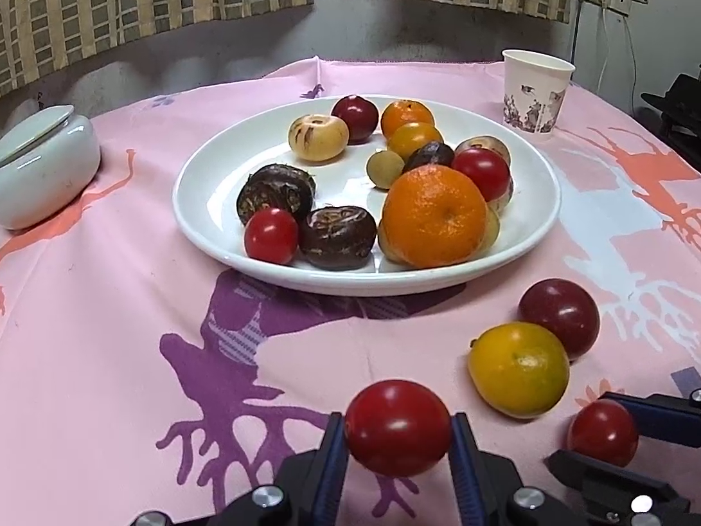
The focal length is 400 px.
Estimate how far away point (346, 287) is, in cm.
16.6
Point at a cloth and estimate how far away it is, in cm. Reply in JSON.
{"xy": [80, 373], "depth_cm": 15.6}
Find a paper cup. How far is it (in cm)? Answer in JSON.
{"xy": [537, 80], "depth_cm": 29.6}
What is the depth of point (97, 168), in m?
0.289
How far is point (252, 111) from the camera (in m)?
0.351
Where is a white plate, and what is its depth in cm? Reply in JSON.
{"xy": [209, 185], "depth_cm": 24.2}
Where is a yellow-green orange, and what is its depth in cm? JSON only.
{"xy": [519, 362], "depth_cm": 14.3}
